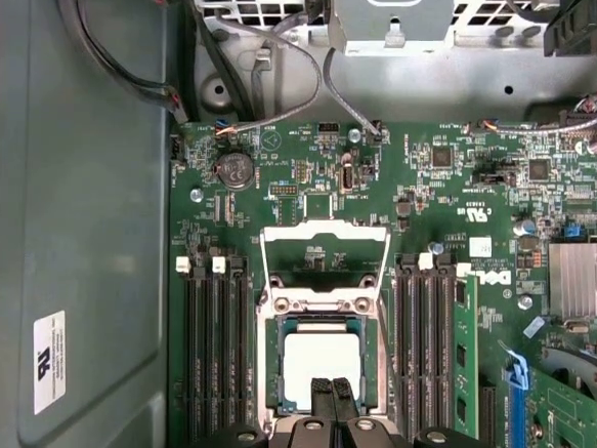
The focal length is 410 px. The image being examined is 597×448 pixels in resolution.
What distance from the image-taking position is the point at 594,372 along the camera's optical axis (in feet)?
0.579

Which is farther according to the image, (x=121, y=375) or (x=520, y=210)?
(x=520, y=210)

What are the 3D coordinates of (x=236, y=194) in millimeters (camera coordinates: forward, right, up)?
(243, -37, 18)

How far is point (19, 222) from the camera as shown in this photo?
119 mm

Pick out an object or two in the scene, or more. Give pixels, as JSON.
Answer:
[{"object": "cpu cover", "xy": [325, 227]}]

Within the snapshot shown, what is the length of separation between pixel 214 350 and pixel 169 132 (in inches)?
5.19

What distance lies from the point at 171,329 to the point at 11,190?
145 millimetres

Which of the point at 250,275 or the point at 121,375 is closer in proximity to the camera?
the point at 121,375

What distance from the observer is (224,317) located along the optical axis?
236mm

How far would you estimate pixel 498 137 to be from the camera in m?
0.240

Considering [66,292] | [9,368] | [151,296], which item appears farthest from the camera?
[151,296]

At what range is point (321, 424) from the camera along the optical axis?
10.9 centimetres

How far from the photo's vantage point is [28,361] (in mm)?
124

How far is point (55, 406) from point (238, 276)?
0.356 feet

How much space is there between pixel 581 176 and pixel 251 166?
19.7 centimetres

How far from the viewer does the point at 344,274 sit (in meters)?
0.240

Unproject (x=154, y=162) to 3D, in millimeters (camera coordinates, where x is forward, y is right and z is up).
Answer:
(227, -81, 34)

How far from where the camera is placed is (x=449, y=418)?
9.11 inches
